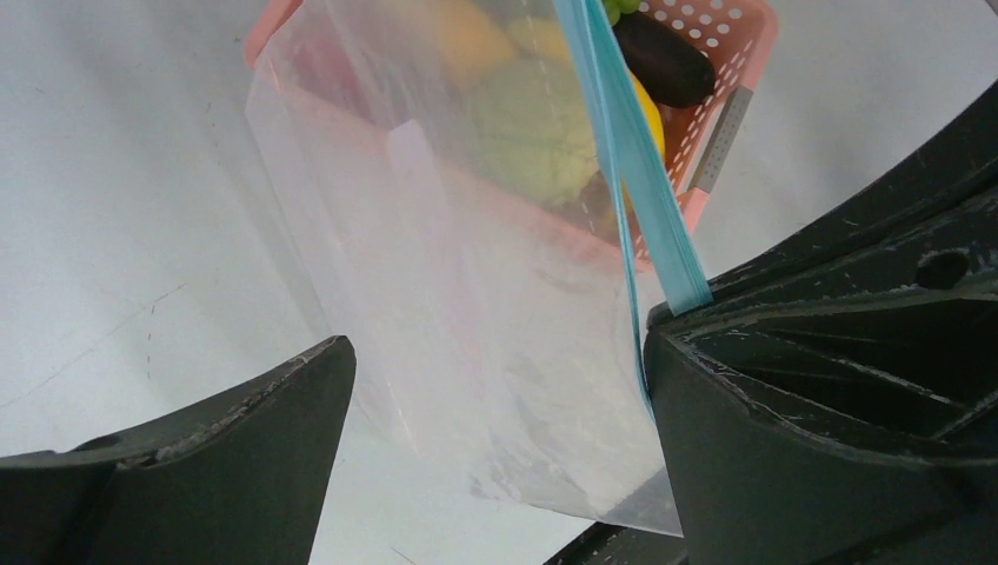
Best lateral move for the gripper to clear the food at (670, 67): left.
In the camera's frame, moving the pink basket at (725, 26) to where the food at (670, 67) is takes 3.8cm to the left, 2.8cm down and 0.6cm forward.
